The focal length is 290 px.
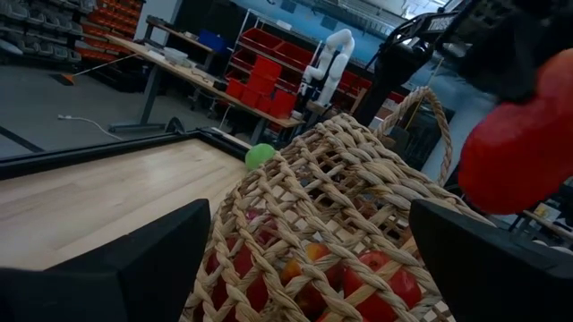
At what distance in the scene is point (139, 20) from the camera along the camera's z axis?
12.881ft

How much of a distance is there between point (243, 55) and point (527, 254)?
4208 millimetres

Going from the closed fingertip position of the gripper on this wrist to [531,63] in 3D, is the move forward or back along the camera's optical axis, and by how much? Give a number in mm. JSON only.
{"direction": "forward", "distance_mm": 116}

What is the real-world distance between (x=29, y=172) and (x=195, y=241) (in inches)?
15.71

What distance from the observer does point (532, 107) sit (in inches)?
7.96

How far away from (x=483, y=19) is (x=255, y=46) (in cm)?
403.0

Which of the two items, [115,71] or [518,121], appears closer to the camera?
[518,121]

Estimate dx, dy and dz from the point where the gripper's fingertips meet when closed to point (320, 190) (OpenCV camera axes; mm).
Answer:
(10, -1, 80)

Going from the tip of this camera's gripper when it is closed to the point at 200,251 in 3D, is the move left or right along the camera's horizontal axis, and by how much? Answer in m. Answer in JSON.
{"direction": "left", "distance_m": 0.040}

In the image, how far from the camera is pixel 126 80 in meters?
3.646

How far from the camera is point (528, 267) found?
0.198ft

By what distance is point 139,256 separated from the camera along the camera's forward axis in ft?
0.211

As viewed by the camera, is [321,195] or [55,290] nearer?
[55,290]

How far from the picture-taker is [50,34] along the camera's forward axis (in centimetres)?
314.5

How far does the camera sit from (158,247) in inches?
2.81

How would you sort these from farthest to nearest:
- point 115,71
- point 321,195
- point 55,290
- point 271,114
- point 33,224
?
point 115,71, point 271,114, point 33,224, point 321,195, point 55,290

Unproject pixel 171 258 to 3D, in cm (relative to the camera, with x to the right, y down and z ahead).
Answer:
(-3.2, 2.5, 7.8)

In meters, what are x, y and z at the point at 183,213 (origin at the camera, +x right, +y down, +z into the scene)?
(-0.033, 0.016, 0.091)

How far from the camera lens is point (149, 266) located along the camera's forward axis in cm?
6.8

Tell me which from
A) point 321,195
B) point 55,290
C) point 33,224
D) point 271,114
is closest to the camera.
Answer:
point 55,290

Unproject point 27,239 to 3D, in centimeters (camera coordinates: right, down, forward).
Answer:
(-25.4, 7.3, 27.8)

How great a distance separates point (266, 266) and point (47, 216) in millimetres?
295

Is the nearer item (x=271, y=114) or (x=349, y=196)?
(x=349, y=196)

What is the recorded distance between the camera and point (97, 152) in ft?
1.505

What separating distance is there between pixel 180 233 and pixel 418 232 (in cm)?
7.9

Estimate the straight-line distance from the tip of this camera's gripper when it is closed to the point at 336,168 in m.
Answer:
0.086

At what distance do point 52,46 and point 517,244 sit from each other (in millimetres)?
4308
